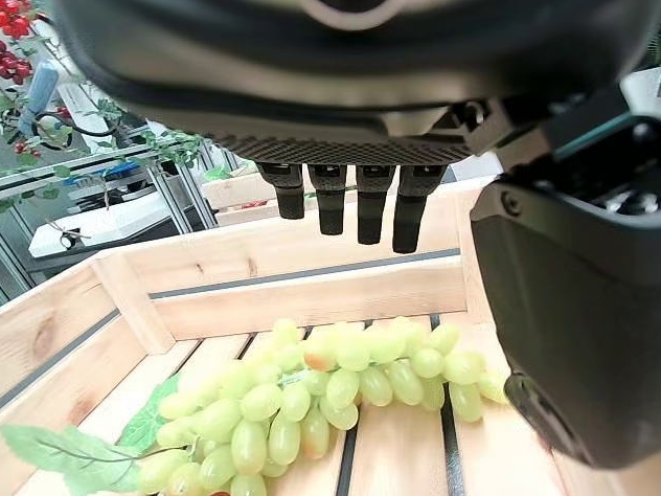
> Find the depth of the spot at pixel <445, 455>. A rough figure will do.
Depth: 19 cm.
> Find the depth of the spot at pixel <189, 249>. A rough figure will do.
Depth: 37 cm.
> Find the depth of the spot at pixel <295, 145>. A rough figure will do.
Depth: 8 cm.
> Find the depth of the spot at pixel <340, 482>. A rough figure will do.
Depth: 19 cm.
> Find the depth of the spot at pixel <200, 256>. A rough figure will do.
Depth: 37 cm.
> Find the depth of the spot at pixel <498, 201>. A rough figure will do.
Depth: 7 cm.
